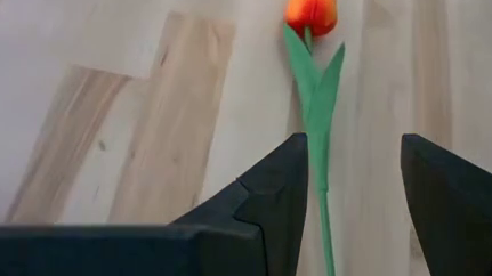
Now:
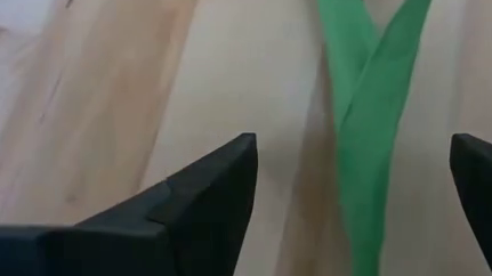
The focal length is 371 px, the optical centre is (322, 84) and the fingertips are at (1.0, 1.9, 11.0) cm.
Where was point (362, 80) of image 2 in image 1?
[314, 97]
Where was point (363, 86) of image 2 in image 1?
[314, 100]
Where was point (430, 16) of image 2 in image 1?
[343, 68]
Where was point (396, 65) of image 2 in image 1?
[329, 91]
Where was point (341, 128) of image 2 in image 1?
[306, 120]
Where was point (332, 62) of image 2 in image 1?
[300, 89]
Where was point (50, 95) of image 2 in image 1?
[157, 111]
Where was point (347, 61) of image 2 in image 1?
[307, 88]
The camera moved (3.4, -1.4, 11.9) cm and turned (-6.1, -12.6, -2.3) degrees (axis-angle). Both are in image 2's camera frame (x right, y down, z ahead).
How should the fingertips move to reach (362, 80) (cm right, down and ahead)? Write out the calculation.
In image 1: (314, 97)
Lens distortion: small
With the camera's turn undone = (314, 97) rotated by (6.1, 12.6, 2.3) degrees = (397, 58)
Shift in x = 397 - 362 = 35 px
Pixels from centre = 397 - 322 = 75 px
Depth = (focal length * move right - pixels from centre * move ahead) / shift = (371 * 3.4 - 75 * 11.9) / 35 = (1261.4 - 892.5) / 35 = 368.9 / 35 = 10.5 cm
Right of the camera = (x - centre x) * depth / focal length = (362 - 322) * 10.5 / 371 = 1.1 cm
Down from the camera = (y - centre y) * depth / focal length = (80 - 84) * 10.5 / 371 = -0.1 cm
From the fingertips = (right, down, depth) - fingertips = (1.1, -0.1, 10.5) - (1.0, 1.9, 11.0) = (0.1, -2.0, -0.5) cm
Between the fingers? no
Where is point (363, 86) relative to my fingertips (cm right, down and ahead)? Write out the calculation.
In image 1: (314, 100)
Lens distortion: small
With the camera's turn undone = (314, 100) rotated by (6.1, 12.6, 2.3) degrees = (397, 62)
Shift in x = 397 - 363 = 34 px
Pixels from centre = 397 - 322 = 75 px
Depth = (focal length * move right - pixels from centre * move ahead) / shift = (371 * 3.4 - 75 * 11.9) / 34 = (1261.4 - 892.5) / 34 = 368.9 / 34 = 10.8 cm
Right of the camera = (x - centre x) * depth / focal length = (363 - 322) * 10.8 / 371 = 1.2 cm
Down from the camera = (y - centre y) * depth / focal length = (86 - 84) * 10.8 / 371 = 0.1 cm
From the fingertips = (right, down, depth) - fingertips = (1.2, 0.1, 10.8) - (1.0, 1.9, 11.0) = (0.2, -1.8, -0.2) cm
Between the fingers? maybe
